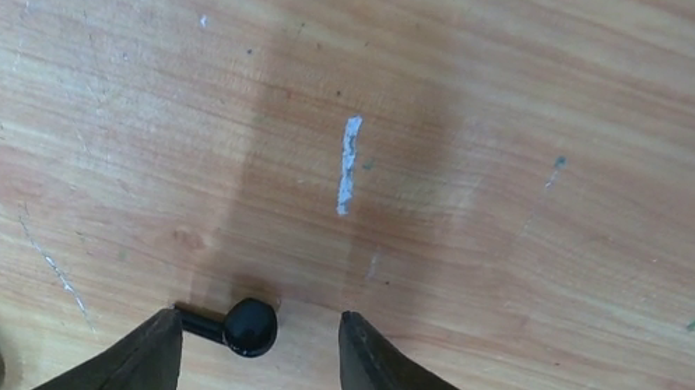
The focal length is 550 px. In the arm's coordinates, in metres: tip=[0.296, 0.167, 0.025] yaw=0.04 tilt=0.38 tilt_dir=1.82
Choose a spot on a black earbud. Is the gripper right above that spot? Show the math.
Black earbud: pixel (248, 329)
Where the gripper would land: (262, 308)
Error right in the picture ≈ -0.003 m
Error up in the picture ≈ -0.006 m
Picture right, in the arm's axes = (cos(yaw), sin(yaw)) = (cos(0.04), sin(0.04)) = (0.999, 0.040)
Picture up, in the arm's axes = (-sin(yaw), cos(yaw)) = (-0.040, 0.999)
Move = error right · picture right + error up · picture up = -0.003 · (0.999, 0.040) + (-0.006) · (-0.040, 0.999) = (-0.003, -0.006) m
New position = tip + move = (0.296, 0.167) + (-0.003, -0.006) = (0.293, 0.161) m
Distance to move = √((-0.003)² + (-0.006)²) = 0.007 m
Lined up (within 0.02 m)? 0.007 < 0.02, so yes
